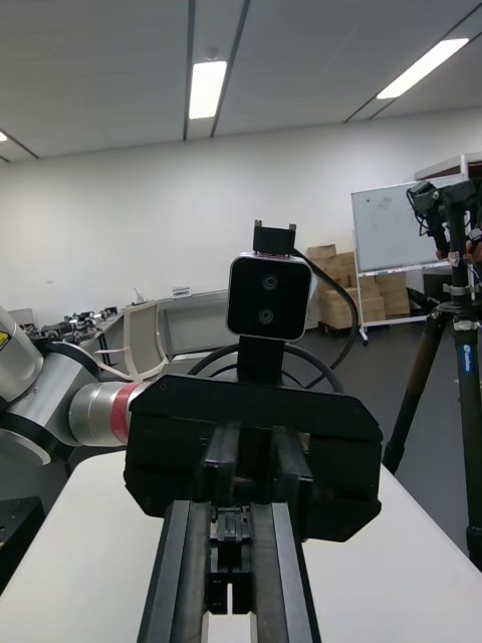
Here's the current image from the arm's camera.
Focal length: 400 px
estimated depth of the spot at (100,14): 238 centimetres
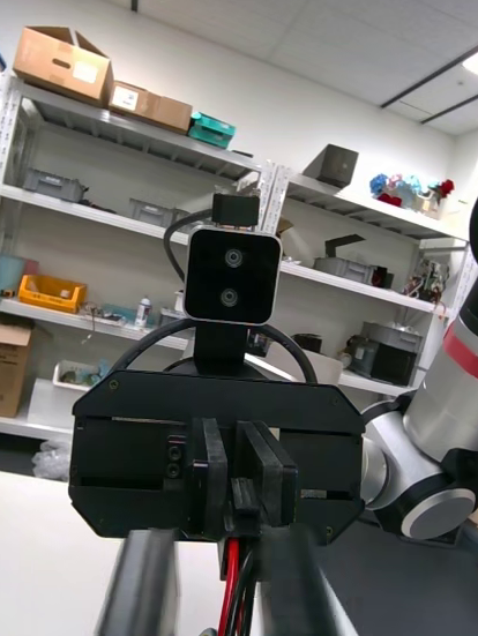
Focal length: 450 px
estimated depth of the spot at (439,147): 319 centimetres
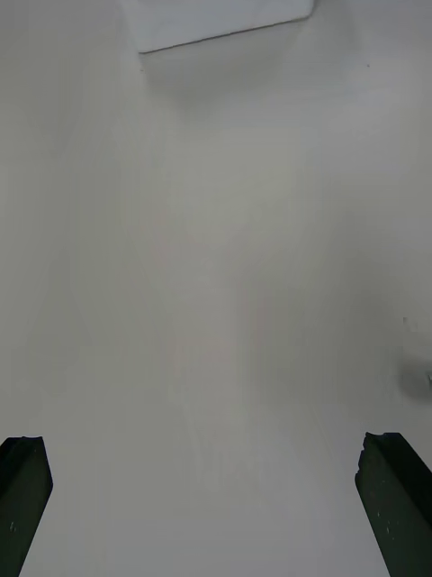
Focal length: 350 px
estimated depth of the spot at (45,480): 10 centimetres
